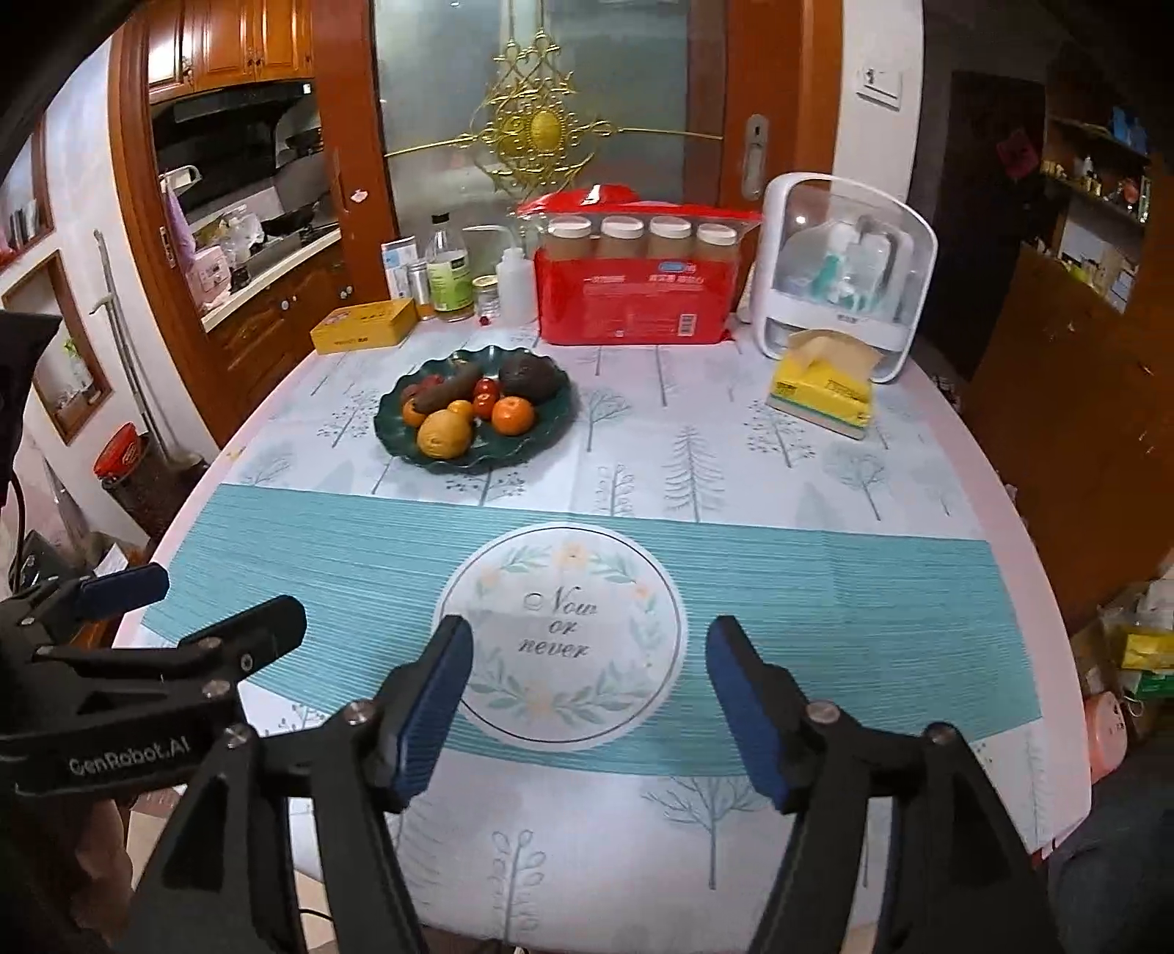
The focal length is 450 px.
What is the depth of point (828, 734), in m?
0.072
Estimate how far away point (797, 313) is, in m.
0.538
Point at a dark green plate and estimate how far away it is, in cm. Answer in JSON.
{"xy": [547, 434], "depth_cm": 46.6}
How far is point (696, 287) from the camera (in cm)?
56.2
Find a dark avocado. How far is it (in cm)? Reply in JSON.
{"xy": [527, 376], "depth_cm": 50.0}
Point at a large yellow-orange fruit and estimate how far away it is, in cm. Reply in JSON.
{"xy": [444, 434], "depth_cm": 44.1}
